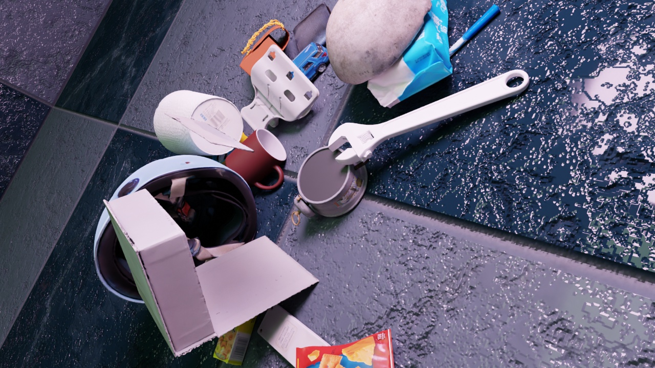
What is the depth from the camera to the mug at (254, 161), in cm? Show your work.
Edges: (242, 142), (282, 182)
Physical span across the line of sight ≈ 10.1 cm
Span in the image = √((282 - 242)² + (182 - 142)²) = 57 px
Focal length ≈ 470 px
Depth = focal length × physical span / span in the image = 470 × 10.1 / 57 = 83.3 cm
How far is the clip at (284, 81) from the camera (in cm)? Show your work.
Edges: (245, 122), (300, 69)
Physical span across the line of sight ≈ 13.6 cm
Span in the image = √((300 - 245)² + (122 - 69)²) = 76 px
Depth = focal length × physical span / span in the image = 470 × 13.6 / 76 = 84.1 cm
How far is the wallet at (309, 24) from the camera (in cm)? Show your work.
Edges: (323, 3), (323, 45)
Physical span across the line of sight ≈ 8.4 cm
Span in the image = 45 - 3 = 42 px
Depth = focal length × physical span / span in the image = 470 × 8.4 / 42 = 94.0 cm
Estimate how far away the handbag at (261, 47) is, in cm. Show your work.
Edges: (239, 66), (287, 31)
Physical span across the line of sight ≈ 11.9 cm
Span in the image = √((287 - 239)² + (66 - 31)²) = 59 px
Depth = focal length × physical span / span in the image = 470 × 11.9 / 59 = 94.8 cm
